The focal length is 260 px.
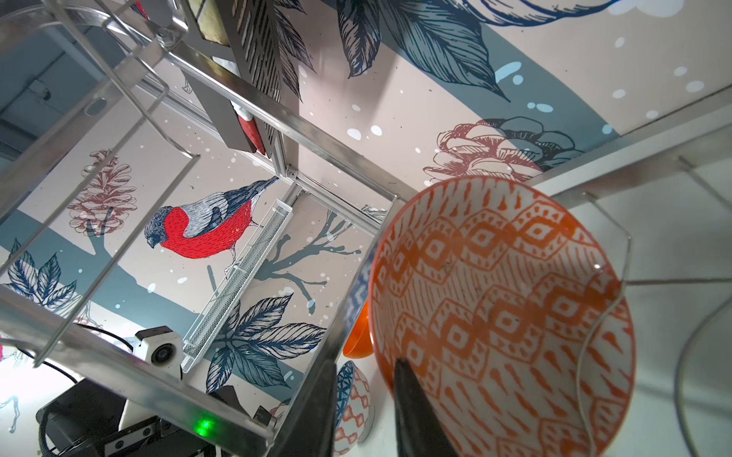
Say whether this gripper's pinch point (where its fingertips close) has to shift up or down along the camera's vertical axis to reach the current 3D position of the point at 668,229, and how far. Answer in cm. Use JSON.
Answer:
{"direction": "up", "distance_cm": 4.8}

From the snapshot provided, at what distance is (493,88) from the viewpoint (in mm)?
291

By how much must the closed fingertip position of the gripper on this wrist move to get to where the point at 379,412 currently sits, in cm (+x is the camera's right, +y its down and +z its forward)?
(2.1, 19.5, 26.5)

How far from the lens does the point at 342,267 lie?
32.48 inches

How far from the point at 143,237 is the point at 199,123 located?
356 millimetres

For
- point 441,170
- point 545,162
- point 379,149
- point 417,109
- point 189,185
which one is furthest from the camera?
point 189,185

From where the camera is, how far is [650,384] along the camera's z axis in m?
0.131

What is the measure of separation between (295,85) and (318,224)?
0.429m

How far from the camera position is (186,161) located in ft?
2.583

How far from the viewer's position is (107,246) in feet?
2.325

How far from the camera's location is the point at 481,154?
1.232 feet

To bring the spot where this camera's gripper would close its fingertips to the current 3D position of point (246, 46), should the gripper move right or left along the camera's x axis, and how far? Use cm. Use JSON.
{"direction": "left", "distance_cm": 10.7}

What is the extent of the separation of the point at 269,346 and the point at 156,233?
447 millimetres

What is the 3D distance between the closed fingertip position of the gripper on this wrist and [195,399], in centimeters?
10.2

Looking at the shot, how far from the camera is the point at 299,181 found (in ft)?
2.670

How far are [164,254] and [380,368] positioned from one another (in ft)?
2.809

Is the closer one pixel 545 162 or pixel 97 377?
pixel 97 377

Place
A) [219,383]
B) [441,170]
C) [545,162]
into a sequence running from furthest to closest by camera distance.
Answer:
[219,383]
[441,170]
[545,162]

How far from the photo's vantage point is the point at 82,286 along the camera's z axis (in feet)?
2.235

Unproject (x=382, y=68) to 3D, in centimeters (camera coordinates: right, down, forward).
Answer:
(2.4, -19.9, 34.8)

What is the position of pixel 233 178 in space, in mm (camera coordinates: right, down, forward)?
(-413, -138, 805)

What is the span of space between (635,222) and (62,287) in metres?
1.110

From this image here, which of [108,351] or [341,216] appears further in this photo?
[341,216]

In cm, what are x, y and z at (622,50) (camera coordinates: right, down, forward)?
(20.7, -13.2, 20.6)

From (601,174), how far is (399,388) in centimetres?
26.0

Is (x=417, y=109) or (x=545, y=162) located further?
(x=417, y=109)

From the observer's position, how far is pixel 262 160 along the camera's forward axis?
0.807 metres
